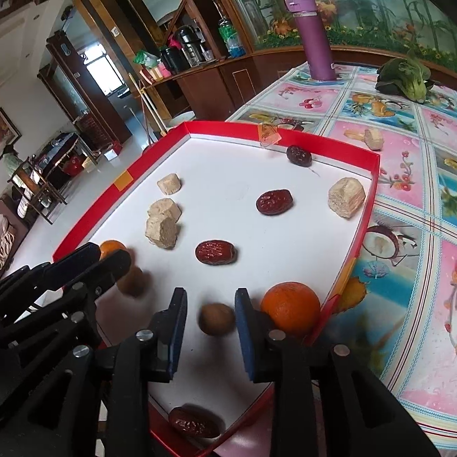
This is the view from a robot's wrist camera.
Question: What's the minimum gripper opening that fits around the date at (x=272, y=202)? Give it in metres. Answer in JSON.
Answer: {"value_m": 0.019}

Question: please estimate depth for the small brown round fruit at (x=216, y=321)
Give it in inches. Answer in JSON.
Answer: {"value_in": 4.8}

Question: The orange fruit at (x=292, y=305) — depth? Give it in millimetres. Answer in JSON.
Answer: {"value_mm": 100}

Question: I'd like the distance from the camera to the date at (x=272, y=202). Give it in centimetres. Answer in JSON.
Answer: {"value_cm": 16.2}

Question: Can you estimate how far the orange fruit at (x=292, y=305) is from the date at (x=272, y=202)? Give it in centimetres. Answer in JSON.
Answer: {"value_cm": 8.7}

